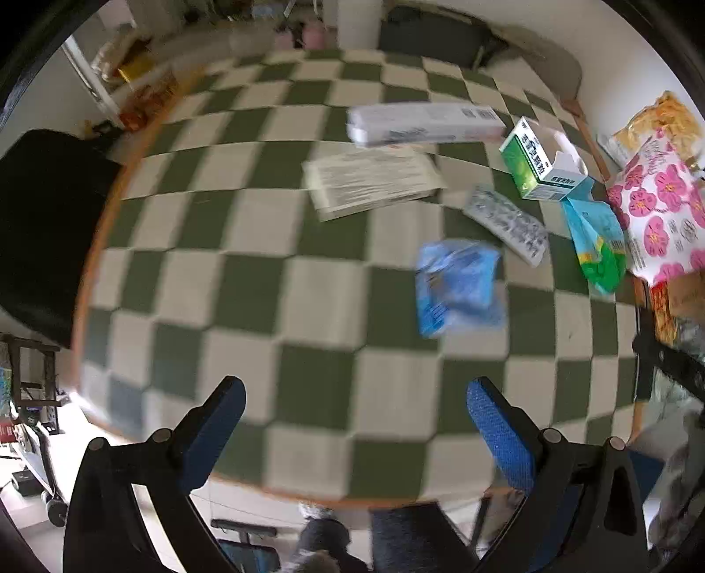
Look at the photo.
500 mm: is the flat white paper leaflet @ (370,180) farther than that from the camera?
no
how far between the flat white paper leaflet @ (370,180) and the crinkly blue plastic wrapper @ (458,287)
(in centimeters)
Estimated: 13.9 cm.
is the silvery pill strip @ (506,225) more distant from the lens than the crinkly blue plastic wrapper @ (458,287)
yes
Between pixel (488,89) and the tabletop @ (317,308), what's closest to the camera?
The tabletop @ (317,308), by the look of it.
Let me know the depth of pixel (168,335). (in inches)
I'd say 8.5 in.
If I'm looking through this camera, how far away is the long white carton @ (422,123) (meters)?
The long white carton @ (422,123) sits about 0.263 m away.
